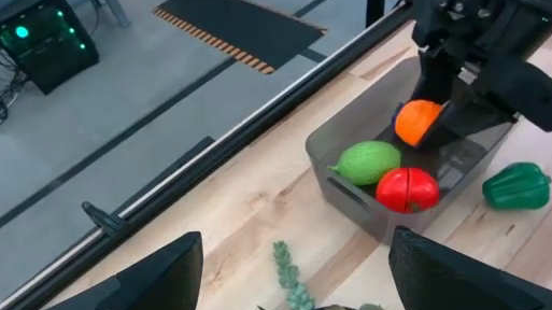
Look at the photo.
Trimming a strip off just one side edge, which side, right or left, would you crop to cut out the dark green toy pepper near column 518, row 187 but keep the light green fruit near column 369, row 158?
Right
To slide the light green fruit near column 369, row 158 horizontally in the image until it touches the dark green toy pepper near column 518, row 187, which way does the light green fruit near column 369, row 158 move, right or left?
Right
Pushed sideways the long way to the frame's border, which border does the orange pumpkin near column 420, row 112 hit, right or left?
Left
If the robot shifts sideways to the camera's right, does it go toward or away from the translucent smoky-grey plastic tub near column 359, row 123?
Toward
